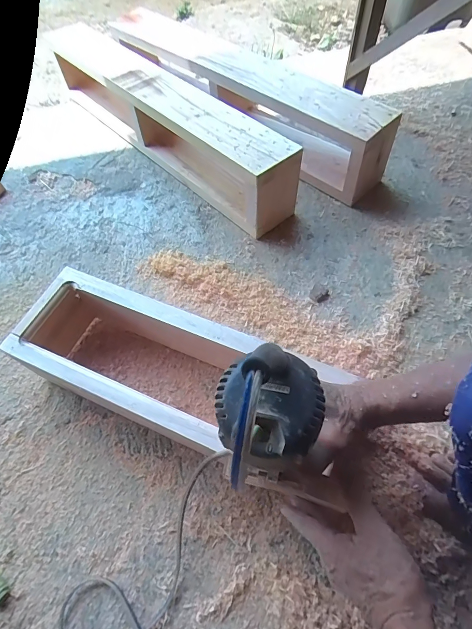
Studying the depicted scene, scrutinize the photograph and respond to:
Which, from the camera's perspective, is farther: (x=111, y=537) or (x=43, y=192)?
(x=43, y=192)

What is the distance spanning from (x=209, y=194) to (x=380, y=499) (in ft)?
2.012

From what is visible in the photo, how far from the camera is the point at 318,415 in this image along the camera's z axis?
227 mm

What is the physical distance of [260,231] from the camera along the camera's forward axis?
694 mm

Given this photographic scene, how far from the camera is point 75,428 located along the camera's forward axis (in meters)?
0.539

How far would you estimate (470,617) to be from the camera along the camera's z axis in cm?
40.1

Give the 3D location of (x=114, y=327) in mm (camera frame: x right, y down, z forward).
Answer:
(-210, 23, 615)

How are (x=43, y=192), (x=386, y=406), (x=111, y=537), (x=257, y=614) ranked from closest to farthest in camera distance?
1. (x=386, y=406)
2. (x=257, y=614)
3. (x=111, y=537)
4. (x=43, y=192)

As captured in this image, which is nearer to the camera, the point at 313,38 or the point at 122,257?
the point at 122,257

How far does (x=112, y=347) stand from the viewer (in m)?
0.600

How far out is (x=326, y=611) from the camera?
0.396 metres

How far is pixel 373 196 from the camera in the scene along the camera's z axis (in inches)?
28.84

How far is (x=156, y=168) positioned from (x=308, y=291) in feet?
1.596

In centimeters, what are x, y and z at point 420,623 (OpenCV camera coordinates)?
(14.8, 24.8, 28.6)

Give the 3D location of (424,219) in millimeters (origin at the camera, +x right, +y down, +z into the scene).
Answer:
(372, -188, 704)

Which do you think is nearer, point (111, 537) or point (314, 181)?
point (111, 537)

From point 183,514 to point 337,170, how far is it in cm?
69.6

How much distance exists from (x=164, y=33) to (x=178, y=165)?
1.111 feet

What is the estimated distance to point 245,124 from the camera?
64.9cm

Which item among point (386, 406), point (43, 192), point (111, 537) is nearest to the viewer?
point (386, 406)

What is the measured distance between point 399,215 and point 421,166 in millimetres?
172

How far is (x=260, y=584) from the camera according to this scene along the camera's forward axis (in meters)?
0.426

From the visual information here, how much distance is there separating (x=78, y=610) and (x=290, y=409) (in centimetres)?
41.9
